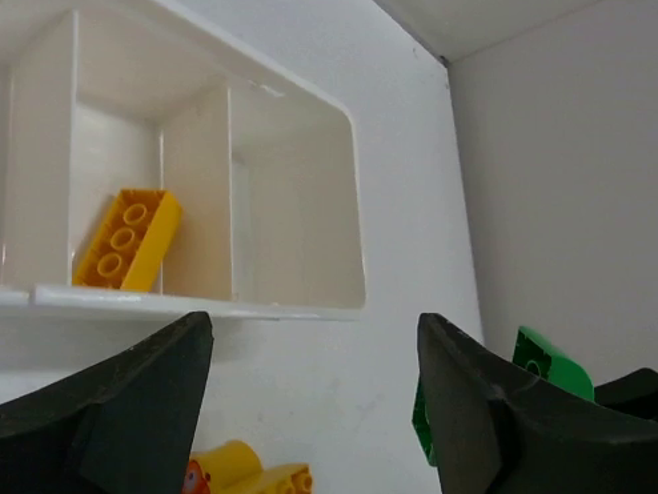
<question>Now determine: the point at (374, 175) or the point at (529, 55), which is farther from the camera?</question>
<answer>the point at (529, 55)</answer>
<question>Is the point at (13, 47) nearer the camera than the point at (145, 173), or is it the reverse?</question>
<answer>the point at (13, 47)</answer>
<question>which of the point at (277, 85) and the point at (44, 167) does the camera see from farther away</question>
<answer>the point at (277, 85)</answer>
<question>What's the camera's distance to the point at (167, 228)?</question>
<answer>about 0.282 m</answer>
<question>Give an estimate of the distance between the point at (277, 85) and the point at (13, 47).</question>
<answer>about 0.131 m</answer>
